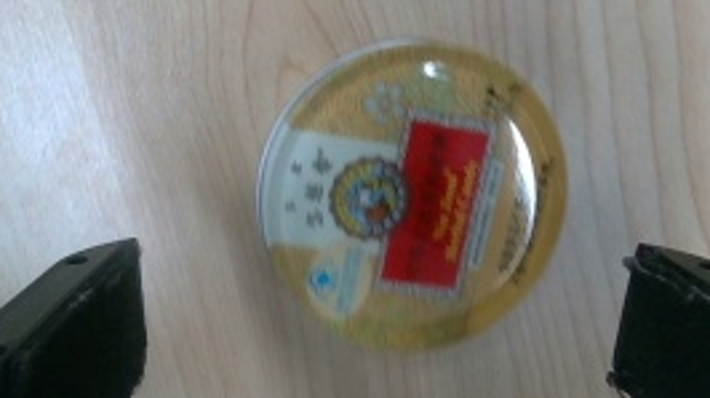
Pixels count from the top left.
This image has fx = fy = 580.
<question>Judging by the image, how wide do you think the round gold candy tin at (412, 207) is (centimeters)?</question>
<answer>It measures about 6.9 centimetres.</answer>
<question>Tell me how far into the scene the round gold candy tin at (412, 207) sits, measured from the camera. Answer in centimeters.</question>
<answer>Somewhere near 12.8 centimetres.</answer>
